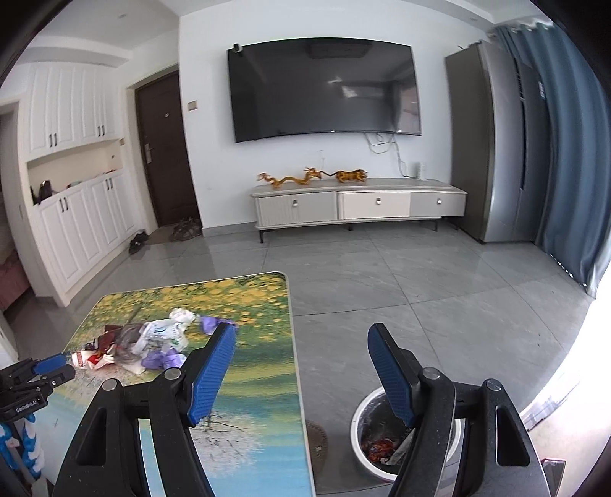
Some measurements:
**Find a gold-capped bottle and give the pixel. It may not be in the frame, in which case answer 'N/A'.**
N/A

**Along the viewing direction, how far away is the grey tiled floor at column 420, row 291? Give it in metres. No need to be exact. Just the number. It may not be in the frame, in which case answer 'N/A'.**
1.2

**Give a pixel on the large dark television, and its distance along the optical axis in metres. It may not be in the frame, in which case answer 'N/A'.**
column 325, row 90, 1.5 m

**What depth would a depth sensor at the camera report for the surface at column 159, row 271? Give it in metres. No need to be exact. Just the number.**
1.6

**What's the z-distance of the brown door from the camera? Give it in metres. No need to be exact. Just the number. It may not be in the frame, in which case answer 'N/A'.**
2.2

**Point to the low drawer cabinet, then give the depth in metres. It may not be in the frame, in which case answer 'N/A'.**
column 359, row 205, 1.7 m

